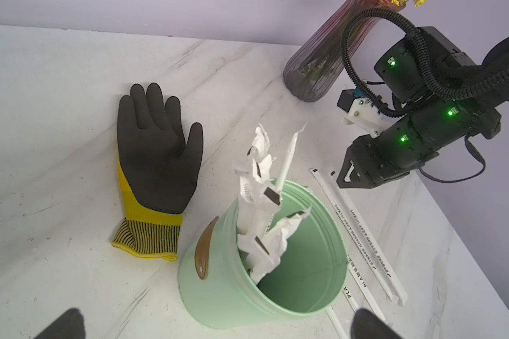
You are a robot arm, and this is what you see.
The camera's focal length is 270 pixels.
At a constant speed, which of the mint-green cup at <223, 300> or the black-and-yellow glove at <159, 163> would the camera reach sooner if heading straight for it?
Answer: The mint-green cup
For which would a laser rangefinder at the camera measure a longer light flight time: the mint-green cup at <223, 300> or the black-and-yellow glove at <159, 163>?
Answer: The black-and-yellow glove
